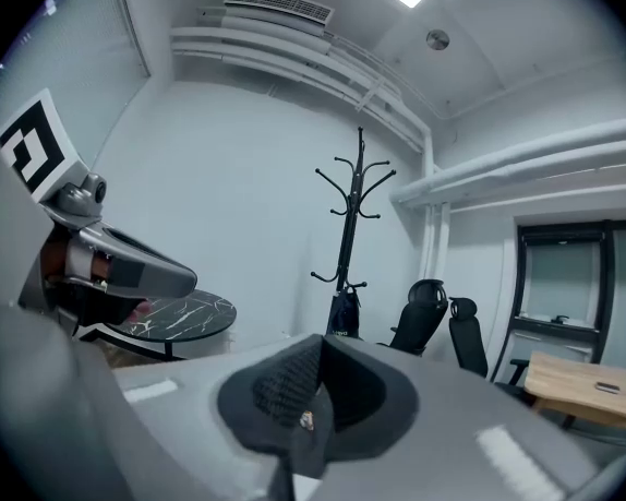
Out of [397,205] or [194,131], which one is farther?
[397,205]

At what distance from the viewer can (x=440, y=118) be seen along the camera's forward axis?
1378 mm

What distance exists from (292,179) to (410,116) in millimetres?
1438

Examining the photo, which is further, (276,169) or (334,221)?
(334,221)

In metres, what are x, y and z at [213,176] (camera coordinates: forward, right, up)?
(1.171, -0.815, 0.600)

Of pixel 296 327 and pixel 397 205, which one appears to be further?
pixel 397 205

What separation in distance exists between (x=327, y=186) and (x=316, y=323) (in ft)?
4.30

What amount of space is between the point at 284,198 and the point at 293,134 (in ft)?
2.15

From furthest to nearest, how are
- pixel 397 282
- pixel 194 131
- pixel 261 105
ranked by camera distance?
pixel 397 282 > pixel 261 105 > pixel 194 131

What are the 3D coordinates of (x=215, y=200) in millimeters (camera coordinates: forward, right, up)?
(1184, -777, 397)

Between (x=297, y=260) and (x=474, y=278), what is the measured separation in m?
1.69

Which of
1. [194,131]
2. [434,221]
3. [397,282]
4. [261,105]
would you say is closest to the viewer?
[194,131]

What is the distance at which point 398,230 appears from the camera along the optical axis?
1.81 metres

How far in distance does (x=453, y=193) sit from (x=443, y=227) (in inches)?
14.15

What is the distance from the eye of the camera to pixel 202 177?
3.745ft

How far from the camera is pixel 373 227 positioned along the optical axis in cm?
167.9

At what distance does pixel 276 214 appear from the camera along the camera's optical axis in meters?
1.35

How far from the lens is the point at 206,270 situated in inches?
46.16

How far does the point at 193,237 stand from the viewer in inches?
44.76

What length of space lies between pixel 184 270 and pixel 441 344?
2071mm

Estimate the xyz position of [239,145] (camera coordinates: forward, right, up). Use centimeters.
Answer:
(122.6, -64.3, 89.9)

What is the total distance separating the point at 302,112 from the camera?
140.0cm

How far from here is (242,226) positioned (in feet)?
4.13
